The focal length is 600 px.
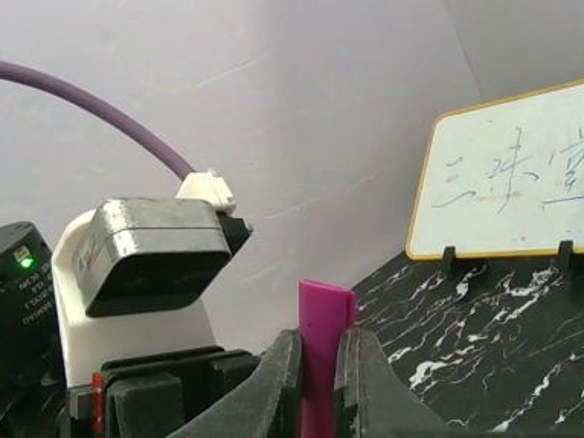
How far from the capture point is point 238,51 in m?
0.78

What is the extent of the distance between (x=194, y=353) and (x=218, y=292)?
0.57 meters

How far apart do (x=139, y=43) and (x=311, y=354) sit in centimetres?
66.8

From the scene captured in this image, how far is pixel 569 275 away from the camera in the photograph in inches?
23.35

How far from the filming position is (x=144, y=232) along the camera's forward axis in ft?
0.64

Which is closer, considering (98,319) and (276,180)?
(98,319)

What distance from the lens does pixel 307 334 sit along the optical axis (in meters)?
0.14

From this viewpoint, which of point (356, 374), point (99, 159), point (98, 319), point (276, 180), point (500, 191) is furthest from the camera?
point (276, 180)

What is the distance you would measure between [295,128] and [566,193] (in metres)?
0.36

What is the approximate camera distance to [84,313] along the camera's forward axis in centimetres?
21.3

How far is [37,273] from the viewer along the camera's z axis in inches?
10.15

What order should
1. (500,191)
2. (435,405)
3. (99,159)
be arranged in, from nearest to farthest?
(435,405), (500,191), (99,159)

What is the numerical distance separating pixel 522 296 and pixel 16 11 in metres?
0.62

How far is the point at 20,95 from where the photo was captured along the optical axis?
2.303ft

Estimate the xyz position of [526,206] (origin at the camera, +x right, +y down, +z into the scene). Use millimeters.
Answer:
(262, -14, 648)

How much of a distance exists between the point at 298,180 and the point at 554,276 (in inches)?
14.19

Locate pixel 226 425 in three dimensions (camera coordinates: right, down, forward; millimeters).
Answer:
(-9, 29, 84)

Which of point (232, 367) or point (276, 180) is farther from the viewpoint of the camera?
point (276, 180)

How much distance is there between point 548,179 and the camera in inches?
25.24

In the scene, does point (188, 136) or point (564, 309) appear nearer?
point (564, 309)

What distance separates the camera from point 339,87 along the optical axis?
82.2 cm

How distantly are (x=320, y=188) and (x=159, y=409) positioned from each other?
0.65 metres

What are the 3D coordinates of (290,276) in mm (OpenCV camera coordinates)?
(-1, 81, 834)
